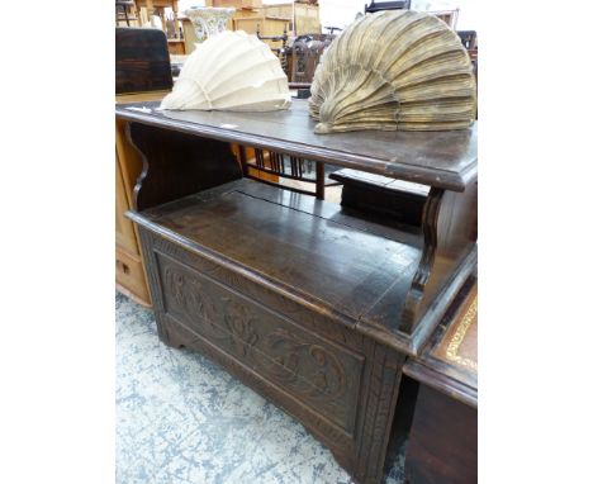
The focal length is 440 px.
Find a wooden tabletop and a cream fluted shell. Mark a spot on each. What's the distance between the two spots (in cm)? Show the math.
Wooden tabletop: pixel (333, 147), depth ≈ 101.2 cm
Cream fluted shell: pixel (394, 76), depth ≈ 106.0 cm
Gap in the image plane ≈ 23.4 cm
Depth gap = 106.0 - 101.2 = 4.8 cm
Straight-line distance = √(gap in the image plane² + depth gap²) = √(23.4² + 4.8²) = 23.9 cm
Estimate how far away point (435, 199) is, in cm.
97.6
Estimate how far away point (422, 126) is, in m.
1.101
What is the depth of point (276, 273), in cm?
131.8
